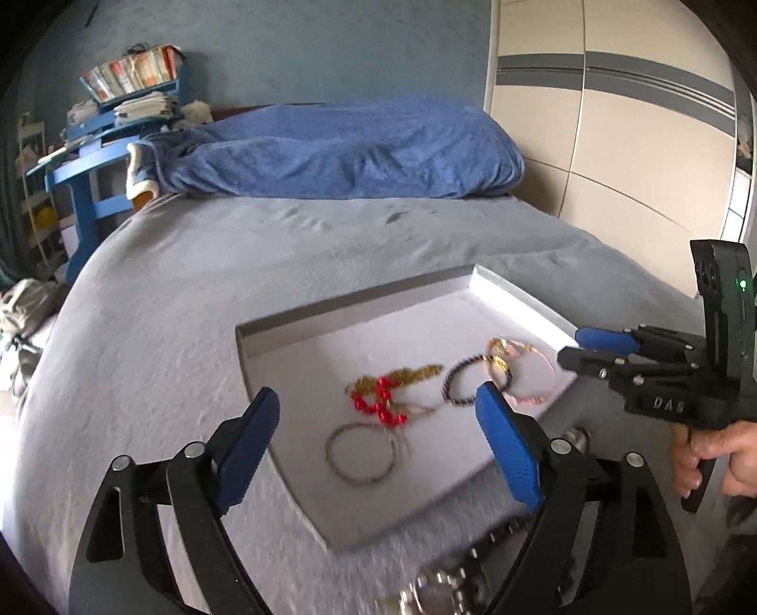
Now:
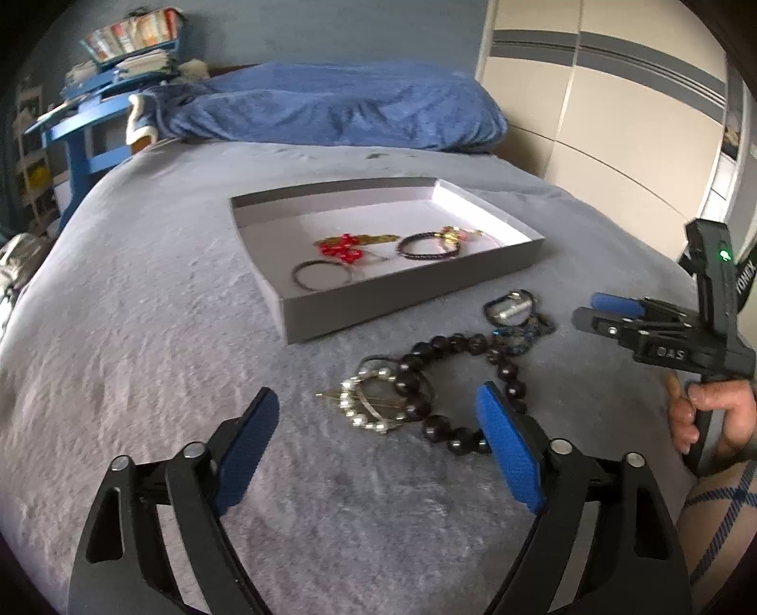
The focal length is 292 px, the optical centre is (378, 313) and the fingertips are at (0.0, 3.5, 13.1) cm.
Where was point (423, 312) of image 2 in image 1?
[478, 489]
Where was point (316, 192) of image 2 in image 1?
[336, 307]
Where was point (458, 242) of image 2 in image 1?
[508, 367]
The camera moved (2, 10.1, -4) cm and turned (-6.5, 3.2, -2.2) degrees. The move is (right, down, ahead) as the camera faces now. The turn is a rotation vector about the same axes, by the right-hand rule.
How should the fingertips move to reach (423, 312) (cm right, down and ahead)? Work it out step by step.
In image 1: (478, 489)
Lens distortion: too large to triangulate
Depth ≈ 21.5 cm
Right of the camera = (x - centre x) · depth / focal length = (423 - 378) · 21.5 / 292 = 3.3 cm
Down from the camera = (y - centre y) · depth / focal length = (312 - 313) · 21.5 / 292 = -0.1 cm
From the fingertips = (right, down, depth) - fingertips = (3.3, -0.1, 21.5) - (0.0, 3.5, 13.1) = (3.3, -3.6, 8.4) cm
Between the fingers? no
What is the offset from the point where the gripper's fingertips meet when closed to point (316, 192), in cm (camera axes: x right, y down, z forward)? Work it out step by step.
In image 1: (336, 307)
Lens distortion: too large to triangulate
Depth ≈ 31.0 cm
Right of the camera ≈ -7.2 cm
Down from the camera ≈ -13.8 cm
From the fingertips = (right, down, depth) - fingertips = (-7.2, -13.8, 31.0) - (0.0, 3.5, 13.1) = (-7.2, -17.3, 17.9) cm
Between the fingers? no
